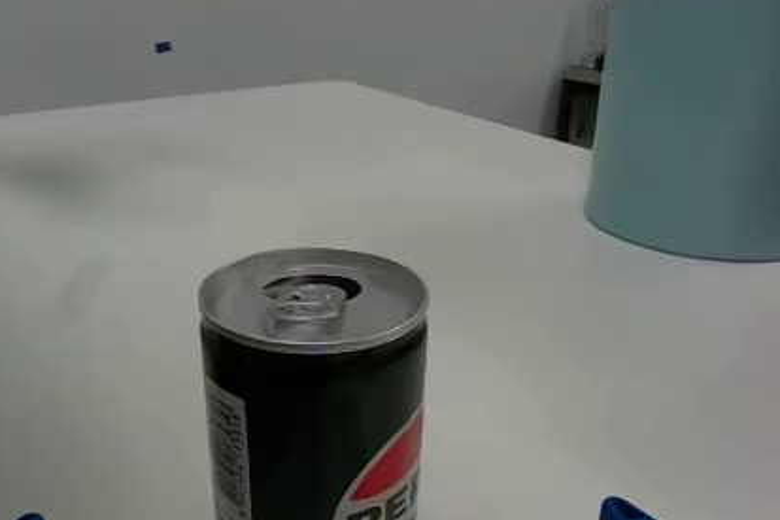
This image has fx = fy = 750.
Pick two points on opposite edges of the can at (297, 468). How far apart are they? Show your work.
Physical size ≈ 4.9 cm
Opposite edges: (212, 468), (420, 468)
Apparent size = 420 − 212 = 208 px
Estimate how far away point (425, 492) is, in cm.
26.1
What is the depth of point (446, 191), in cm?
57.5
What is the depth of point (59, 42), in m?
1.295
